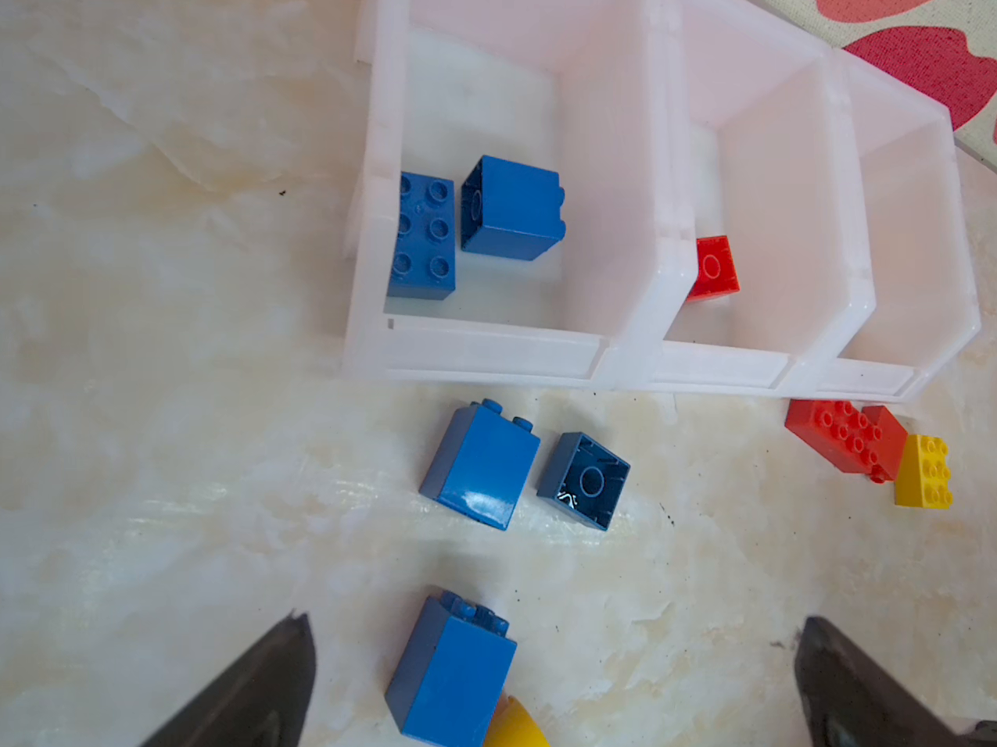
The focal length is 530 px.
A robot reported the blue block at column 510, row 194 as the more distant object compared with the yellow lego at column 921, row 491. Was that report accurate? No
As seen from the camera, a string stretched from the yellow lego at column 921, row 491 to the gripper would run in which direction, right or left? Left
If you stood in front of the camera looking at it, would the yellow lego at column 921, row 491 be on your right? No
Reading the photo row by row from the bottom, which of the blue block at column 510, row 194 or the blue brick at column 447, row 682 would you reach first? The blue brick
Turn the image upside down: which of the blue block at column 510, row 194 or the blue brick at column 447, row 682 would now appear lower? The blue block
